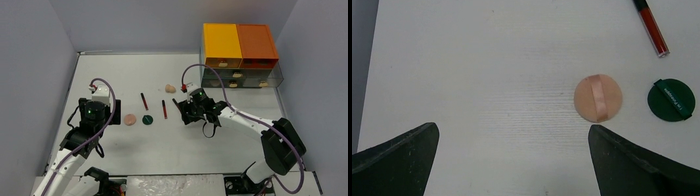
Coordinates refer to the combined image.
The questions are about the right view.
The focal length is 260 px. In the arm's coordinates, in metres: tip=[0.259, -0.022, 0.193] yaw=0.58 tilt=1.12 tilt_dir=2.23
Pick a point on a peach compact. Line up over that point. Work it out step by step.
Peach compact: at (598, 98)
Spot straight below the gripper: (540, 145)
Gap right in the picture: about 0.071 m
Gap up in the picture: about 0.055 m
Picture right, in the arm's axes = (cos(yaw), sin(yaw)) = (cos(0.58), sin(0.58)) = (0.836, 0.548)
Picture up, in the arm's axes = (-sin(yaw), cos(yaw)) = (-0.548, 0.836)
Move = gap right * picture right + gap up * picture up = 0.071 * (0.836, 0.548) + 0.055 * (-0.548, 0.836) = (0.029, 0.085) m
New position = tip + move = (0.259, -0.022) + (0.029, 0.085) = (0.288, 0.063) m
Distance to move = sqrt(0.029^2 + 0.085^2) = 0.090 m
Lined up already (within 0.02 m)? 0.090 >= 0.02, so no
